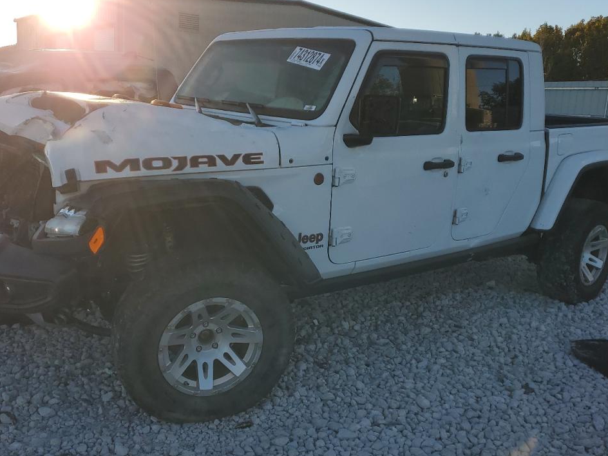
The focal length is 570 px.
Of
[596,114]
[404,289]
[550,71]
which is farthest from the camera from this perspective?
[550,71]

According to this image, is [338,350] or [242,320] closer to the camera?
[242,320]

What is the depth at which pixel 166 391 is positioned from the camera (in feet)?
9.32

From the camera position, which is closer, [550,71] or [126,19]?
[126,19]

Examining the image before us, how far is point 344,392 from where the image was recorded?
3.40m

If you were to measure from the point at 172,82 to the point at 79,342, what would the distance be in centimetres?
342

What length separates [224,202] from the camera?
2.78 meters

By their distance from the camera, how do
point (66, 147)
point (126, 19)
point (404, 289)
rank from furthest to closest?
point (126, 19) > point (404, 289) > point (66, 147)

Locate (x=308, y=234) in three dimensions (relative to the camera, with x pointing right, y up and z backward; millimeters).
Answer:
(22, -34, -3210)

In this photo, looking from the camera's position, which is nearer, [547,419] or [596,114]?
[547,419]

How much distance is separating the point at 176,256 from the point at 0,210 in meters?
1.09

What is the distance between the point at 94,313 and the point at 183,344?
115cm

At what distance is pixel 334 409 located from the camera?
10.6 feet

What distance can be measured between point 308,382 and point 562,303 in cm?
254

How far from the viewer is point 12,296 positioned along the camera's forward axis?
259 centimetres

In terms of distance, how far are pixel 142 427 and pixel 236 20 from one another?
1743 cm

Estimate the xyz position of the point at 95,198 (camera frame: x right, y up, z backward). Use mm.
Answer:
(-934, 134, -2518)

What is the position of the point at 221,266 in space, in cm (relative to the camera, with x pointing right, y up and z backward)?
(-41, -19, -286)

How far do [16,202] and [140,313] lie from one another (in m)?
1.06

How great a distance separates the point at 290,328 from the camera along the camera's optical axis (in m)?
3.10

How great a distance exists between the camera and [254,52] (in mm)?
3850

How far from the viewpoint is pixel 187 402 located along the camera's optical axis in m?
2.91

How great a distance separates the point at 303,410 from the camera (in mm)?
3186
